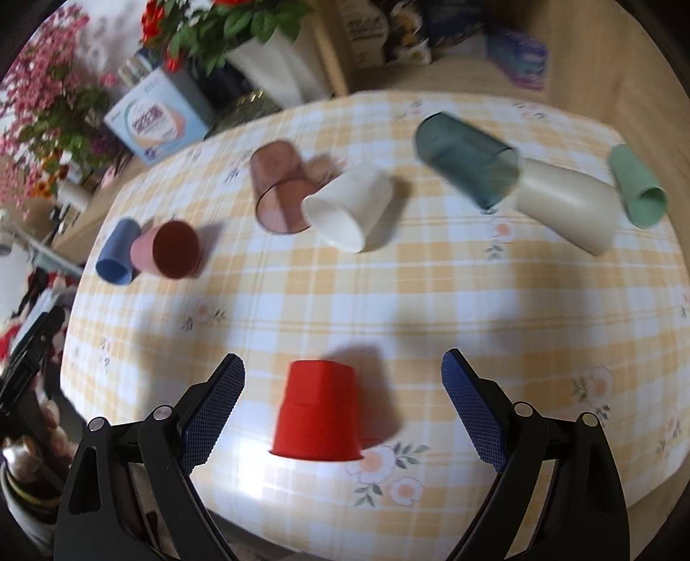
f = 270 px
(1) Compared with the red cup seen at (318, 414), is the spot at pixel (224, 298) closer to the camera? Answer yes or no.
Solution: No.
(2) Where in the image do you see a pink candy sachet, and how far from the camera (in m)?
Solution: The camera can't see the pink candy sachet from here.
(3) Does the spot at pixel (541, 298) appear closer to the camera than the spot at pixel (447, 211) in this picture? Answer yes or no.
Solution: Yes.
